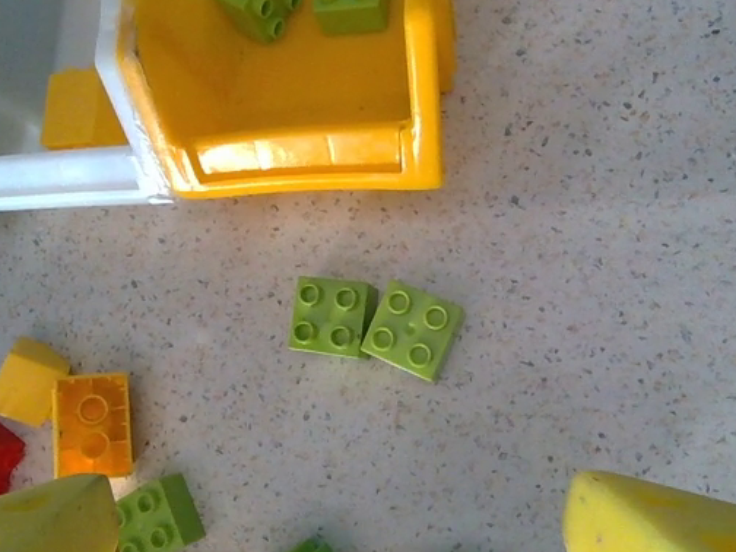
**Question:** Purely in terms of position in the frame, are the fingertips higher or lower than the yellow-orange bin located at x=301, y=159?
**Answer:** In the frame, the fingertips appear lower than the yellow-orange bin located at x=301, y=159.

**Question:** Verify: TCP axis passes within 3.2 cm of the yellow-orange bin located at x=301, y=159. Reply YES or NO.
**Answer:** YES

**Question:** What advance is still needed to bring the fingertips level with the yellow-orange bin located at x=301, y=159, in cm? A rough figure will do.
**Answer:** About 17 cm, forward only.

